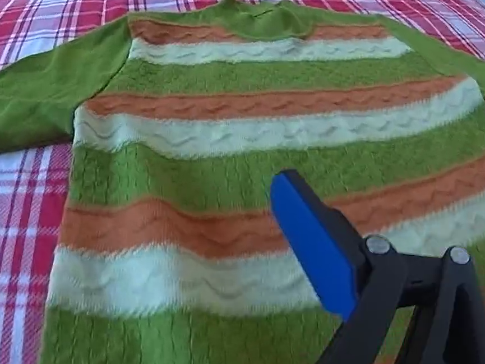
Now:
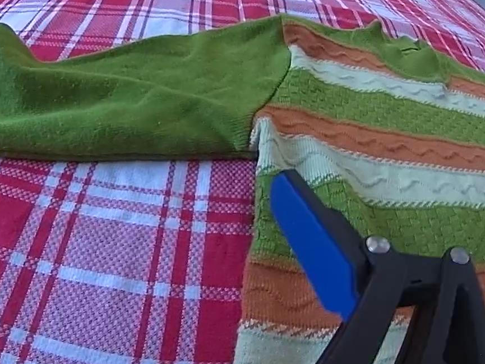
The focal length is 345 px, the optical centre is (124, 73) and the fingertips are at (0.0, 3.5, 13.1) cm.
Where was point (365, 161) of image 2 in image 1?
[177, 125]
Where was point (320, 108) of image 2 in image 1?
[147, 88]
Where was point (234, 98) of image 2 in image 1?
[73, 95]
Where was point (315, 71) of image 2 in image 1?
[152, 56]
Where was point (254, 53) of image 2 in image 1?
[102, 52]
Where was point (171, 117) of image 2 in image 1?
[20, 119]
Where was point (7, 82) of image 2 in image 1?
out of view
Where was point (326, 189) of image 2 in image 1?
[124, 151]
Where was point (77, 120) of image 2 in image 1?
out of view
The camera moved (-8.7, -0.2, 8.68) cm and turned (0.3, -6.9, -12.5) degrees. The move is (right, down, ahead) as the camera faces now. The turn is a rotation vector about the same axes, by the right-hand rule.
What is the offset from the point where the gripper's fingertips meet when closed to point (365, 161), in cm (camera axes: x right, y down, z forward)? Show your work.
Same point in image 1: (177, 125)
Lens distortion: too large to triangulate
Estimated depth ~ 17.1 cm
Right of the camera ~ 15.0 cm
Down from the camera ~ 5.4 cm
Offset = (right, down, depth) - fingertips = (15.0, 5.4, 17.1) - (0.0, 3.5, 13.1) = (15.0, 1.9, 4.0) cm
Between the fingers? no
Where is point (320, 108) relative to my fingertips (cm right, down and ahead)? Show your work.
Same point in image 1: (147, 88)
Lens distortion: too large to triangulate
Estimated depth ~ 21.7 cm
Right of the camera ~ 14.0 cm
Down from the camera ~ 2.5 cm
Offset = (right, down, depth) - fingertips = (14.0, 2.5, 21.7) - (0.0, 3.5, 13.1) = (14.0, -1.0, 8.6) cm
Between the fingers? no
